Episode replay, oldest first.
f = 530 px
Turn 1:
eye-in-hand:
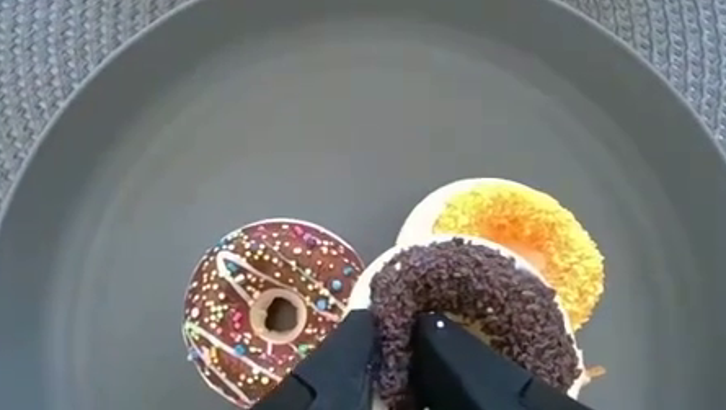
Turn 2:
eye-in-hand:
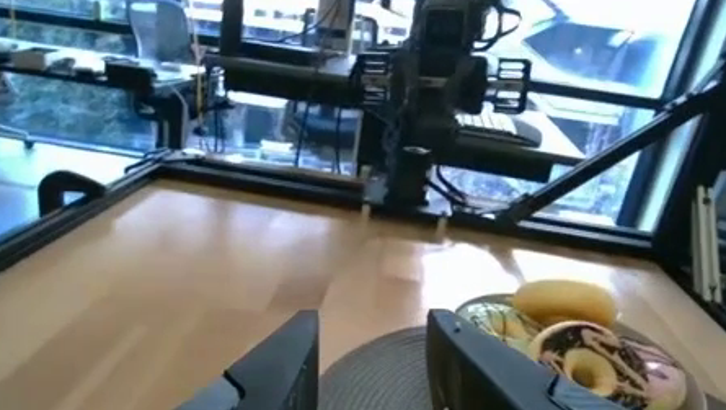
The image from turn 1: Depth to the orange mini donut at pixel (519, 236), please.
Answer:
13.1 centimeters
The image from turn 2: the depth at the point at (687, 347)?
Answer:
53.3 centimeters
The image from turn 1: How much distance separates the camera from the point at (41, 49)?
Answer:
15.6 centimeters
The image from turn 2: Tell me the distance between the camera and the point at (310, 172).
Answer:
90.3 centimeters
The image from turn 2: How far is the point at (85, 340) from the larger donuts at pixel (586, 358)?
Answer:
36.9 centimeters
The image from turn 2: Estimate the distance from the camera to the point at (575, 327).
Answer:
39.0 centimeters
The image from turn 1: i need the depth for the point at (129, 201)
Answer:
14.2 centimeters
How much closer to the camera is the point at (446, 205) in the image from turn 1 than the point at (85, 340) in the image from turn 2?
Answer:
25.0 centimeters
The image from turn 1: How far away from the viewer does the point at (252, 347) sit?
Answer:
12.1 centimeters
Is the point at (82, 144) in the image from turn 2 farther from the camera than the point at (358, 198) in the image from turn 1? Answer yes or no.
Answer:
Yes
